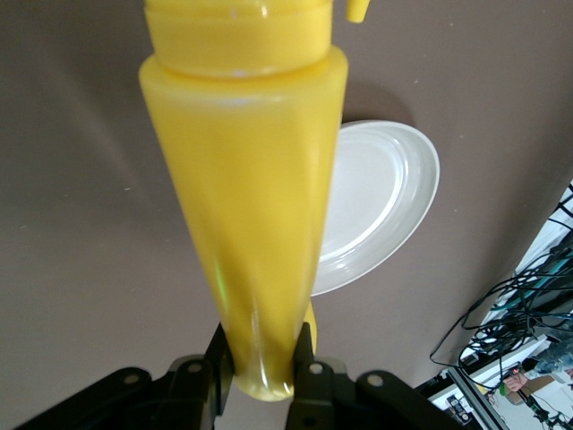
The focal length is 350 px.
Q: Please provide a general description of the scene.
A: A yellow, tapered bottle fills the centre of the view, with its narrow end near the black gripper fingers at the bottom edge. Behind it, a white plate rests on a plain brownish-grey surface. A tangle of dark cables and other clutter appears at the lower right.
Q: I want the depth gap: how far behind the yellow bottle @ (247, 178) is the beige plate @ (385, 205)? No need to be exact.
A: 27 centimeters
Q: When you look at this picture and think about how far things are from the camera, which would you say is nearer, the point at (42, 173) or the point at (393, 184)?
A: the point at (42, 173)
Q: What is the distance between the camera and the point at (226, 334)? No need to be exact.
A: 12 centimeters
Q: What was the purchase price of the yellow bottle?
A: The photo cannot show this.
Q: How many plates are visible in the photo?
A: One plate.
